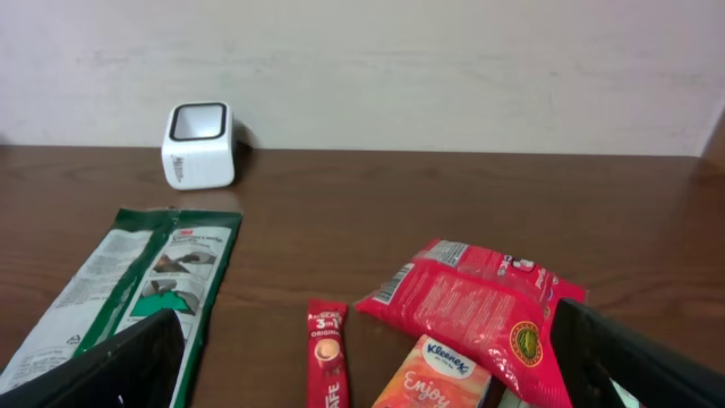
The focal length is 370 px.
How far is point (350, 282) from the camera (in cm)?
34.8
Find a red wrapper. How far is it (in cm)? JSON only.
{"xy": [323, 379], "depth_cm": 25.2}
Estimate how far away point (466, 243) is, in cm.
40.1
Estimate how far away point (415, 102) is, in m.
0.57
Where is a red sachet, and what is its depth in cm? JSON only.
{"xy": [471, 296], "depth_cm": 27.5}
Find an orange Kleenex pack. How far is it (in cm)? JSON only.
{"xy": [438, 380], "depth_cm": 23.1}
